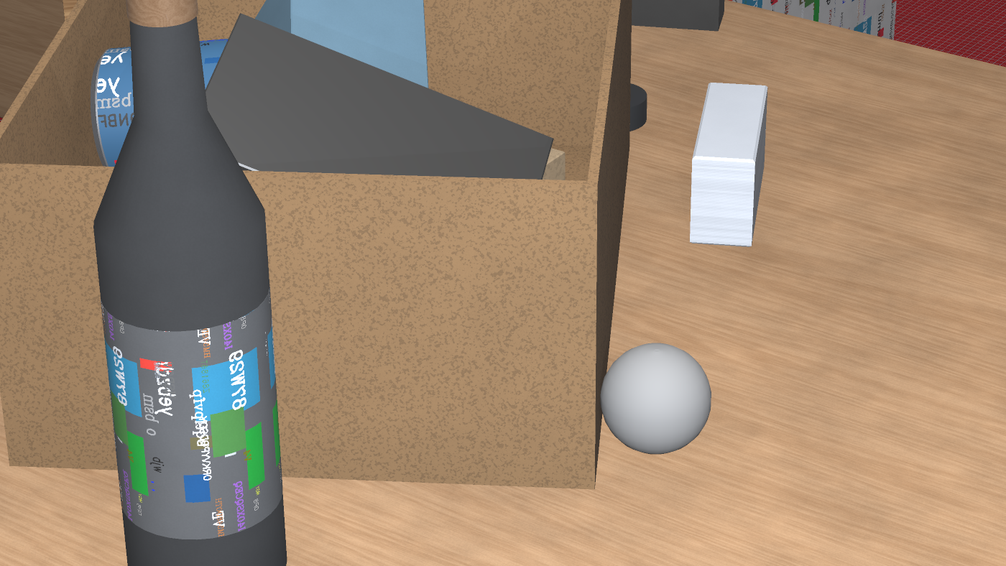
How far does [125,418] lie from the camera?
1115 millimetres

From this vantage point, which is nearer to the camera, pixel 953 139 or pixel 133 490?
pixel 133 490

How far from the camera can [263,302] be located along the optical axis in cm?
110.2

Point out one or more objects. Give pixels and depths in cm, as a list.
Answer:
- block [728,164]: 144.0 cm

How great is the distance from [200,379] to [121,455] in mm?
67

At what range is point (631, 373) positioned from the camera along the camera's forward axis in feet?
4.06

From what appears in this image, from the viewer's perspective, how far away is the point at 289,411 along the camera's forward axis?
4.040ft

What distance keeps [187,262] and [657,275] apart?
435 mm

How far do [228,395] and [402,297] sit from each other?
126 millimetres

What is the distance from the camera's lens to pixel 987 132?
5.256 feet

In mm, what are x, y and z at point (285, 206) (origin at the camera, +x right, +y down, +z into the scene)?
(-104, -37, 1176)

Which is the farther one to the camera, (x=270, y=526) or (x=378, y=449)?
(x=378, y=449)

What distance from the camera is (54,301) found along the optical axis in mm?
1213

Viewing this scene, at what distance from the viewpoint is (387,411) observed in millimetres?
1226

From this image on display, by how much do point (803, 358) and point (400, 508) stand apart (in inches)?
10.22

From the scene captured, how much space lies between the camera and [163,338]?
108.1 centimetres

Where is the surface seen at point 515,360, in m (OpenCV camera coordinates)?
(0.006, 0.038, 1.206)

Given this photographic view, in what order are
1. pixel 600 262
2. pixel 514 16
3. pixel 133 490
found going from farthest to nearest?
pixel 514 16, pixel 600 262, pixel 133 490
